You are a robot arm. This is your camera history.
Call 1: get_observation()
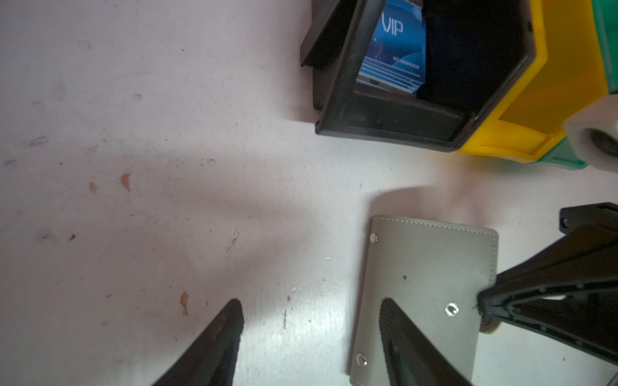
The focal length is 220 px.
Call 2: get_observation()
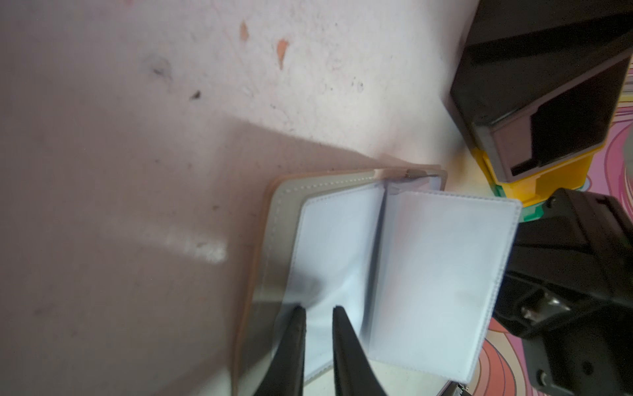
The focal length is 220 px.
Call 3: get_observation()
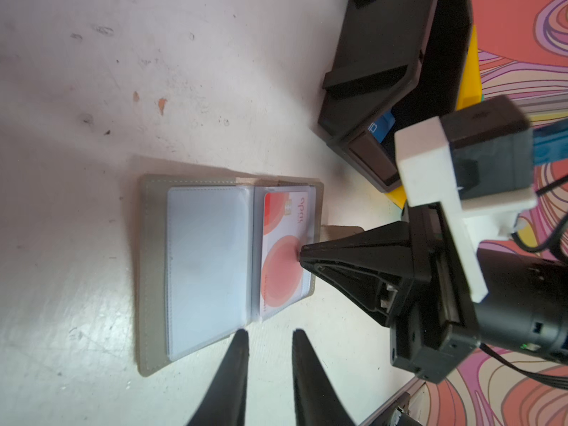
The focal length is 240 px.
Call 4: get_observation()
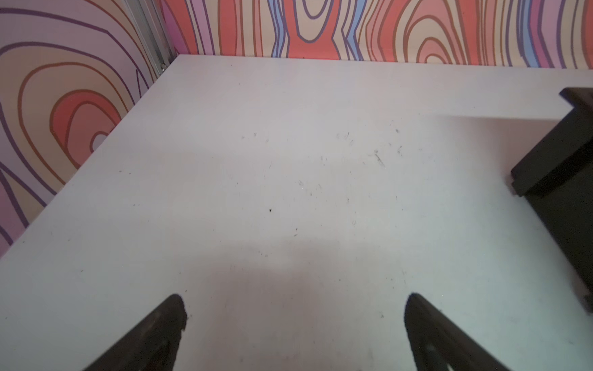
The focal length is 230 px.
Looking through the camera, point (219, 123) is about 27.5 centimetres away.
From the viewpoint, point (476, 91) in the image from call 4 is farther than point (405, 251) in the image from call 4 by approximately 13.5 centimetres.
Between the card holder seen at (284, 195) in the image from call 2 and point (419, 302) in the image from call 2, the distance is 9.4 centimetres.
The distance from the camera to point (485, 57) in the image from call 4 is 38.1 centimetres.
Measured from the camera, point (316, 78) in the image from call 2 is 7.8 centimetres away.
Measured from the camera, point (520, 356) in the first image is 22.7 centimetres away.
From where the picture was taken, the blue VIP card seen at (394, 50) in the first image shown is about 16.3 centimetres away.
